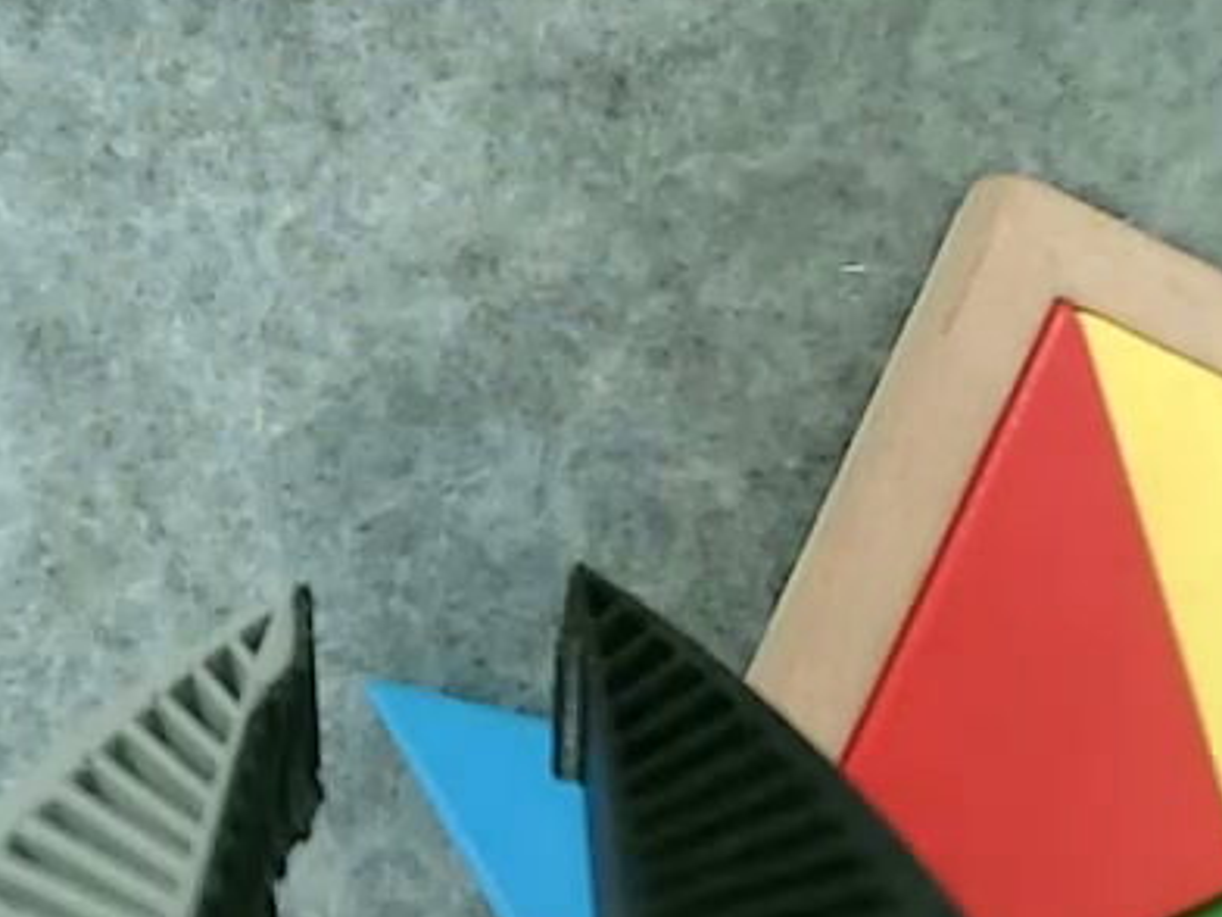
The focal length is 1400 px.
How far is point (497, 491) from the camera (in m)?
0.149
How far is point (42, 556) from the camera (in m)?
0.144
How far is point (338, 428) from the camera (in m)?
0.147
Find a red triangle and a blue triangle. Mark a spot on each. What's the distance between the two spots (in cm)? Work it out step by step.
Red triangle: pixel (1030, 743), depth ~ 14.8 cm
Blue triangle: pixel (481, 759), depth ~ 14.4 cm
Difference across the image ~ 5.8 cm
Depth difference = 14.8 - 14.4 = 0.4 cm
Distance = sqrt(difference across the image**2 + depth difference**2) = sqrt(5.8**2 + 0.4**2) = 5.8 cm
